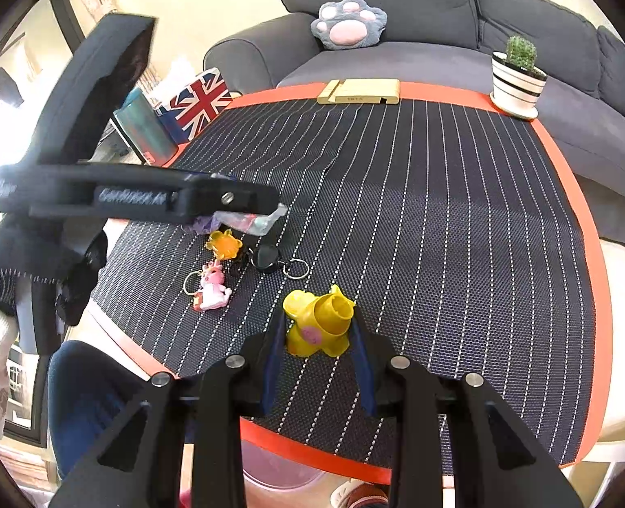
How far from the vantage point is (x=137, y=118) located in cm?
30.2

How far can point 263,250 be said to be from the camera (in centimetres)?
20.6

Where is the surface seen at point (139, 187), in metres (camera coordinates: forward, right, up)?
(0.074, -0.063, 0.024)

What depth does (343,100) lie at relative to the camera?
331 millimetres

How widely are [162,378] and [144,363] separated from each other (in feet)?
0.566

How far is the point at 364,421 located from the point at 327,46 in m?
1.040

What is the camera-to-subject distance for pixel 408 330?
154mm

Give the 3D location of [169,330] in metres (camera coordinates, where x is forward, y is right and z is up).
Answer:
(0.195, -0.130, -0.069)

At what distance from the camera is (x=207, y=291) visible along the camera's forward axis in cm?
19.0

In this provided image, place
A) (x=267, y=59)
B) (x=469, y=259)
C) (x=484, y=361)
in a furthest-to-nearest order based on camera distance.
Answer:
(x=267, y=59)
(x=469, y=259)
(x=484, y=361)

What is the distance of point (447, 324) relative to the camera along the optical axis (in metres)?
0.148

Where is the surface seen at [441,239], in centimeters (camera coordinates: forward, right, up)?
(18.2, 10.3, 1.2)

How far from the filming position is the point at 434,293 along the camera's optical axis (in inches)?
6.37

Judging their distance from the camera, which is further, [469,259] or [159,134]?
[159,134]

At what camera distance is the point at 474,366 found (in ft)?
0.418

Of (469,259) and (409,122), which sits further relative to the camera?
(409,122)

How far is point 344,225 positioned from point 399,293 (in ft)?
0.248

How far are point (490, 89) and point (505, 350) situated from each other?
0.583 m

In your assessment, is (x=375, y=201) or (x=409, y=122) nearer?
(x=375, y=201)

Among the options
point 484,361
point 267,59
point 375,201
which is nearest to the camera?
point 484,361

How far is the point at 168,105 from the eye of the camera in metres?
0.333

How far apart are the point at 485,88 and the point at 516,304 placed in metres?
0.538

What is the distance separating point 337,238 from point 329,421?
140 millimetres
